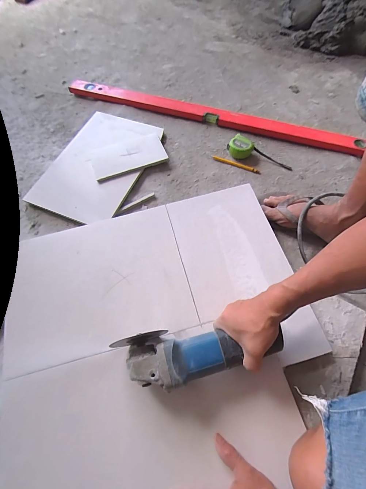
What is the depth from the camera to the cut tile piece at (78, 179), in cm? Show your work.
Opposite edges: (23, 199), (163, 129)
Actual span across the view ≈ 44.2 cm
Apparent span = √((163 - 23)² + (199 - 129)²) = 157 px
Focal length ≈ 240 px
Depth = focal length · actual span / apparent span = 240 · 44.2 / 157 = 67.6 cm
